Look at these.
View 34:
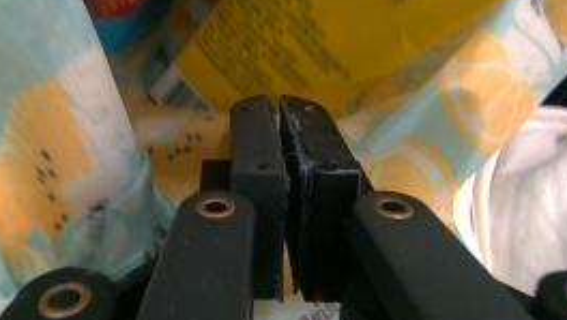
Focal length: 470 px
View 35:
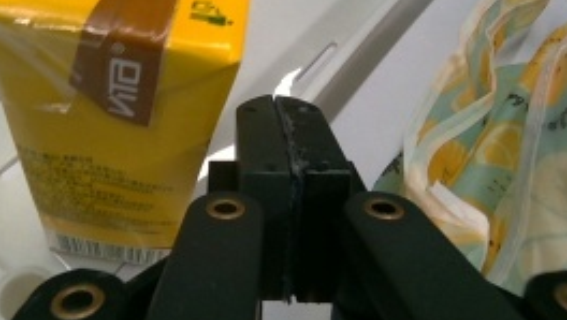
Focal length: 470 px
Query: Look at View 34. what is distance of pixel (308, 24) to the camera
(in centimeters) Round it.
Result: 11
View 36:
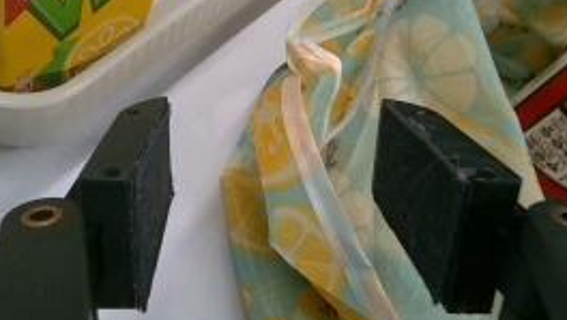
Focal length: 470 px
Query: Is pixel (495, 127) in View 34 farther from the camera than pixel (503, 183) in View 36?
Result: yes
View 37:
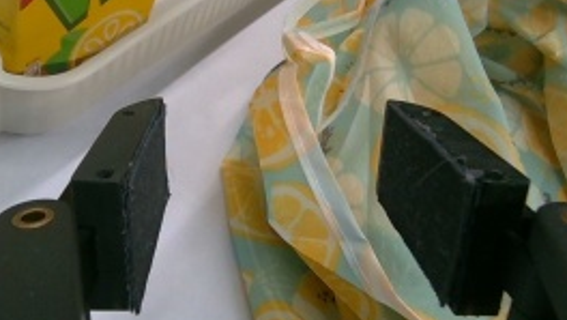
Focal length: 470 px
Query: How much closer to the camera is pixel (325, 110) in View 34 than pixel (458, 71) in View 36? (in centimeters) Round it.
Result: 4
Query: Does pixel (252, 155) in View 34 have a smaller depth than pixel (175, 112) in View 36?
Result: yes
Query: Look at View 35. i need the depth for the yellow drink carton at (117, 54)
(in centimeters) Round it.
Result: 7
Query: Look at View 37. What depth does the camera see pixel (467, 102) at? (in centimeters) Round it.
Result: 15
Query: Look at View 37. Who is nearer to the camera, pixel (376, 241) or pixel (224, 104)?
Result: pixel (376, 241)
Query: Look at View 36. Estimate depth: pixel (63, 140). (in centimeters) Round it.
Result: 17
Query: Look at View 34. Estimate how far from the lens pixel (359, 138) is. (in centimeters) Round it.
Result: 11
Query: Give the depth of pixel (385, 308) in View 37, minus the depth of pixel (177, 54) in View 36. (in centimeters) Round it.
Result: -6
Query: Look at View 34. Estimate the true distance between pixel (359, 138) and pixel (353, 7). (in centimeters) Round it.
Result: 3
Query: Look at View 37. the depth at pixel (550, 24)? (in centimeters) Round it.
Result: 29
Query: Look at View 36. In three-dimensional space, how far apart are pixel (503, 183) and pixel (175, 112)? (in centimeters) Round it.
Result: 15
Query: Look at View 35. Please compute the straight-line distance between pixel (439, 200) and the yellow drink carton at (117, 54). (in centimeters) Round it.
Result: 9
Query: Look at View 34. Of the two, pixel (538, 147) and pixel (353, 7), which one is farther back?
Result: pixel (538, 147)
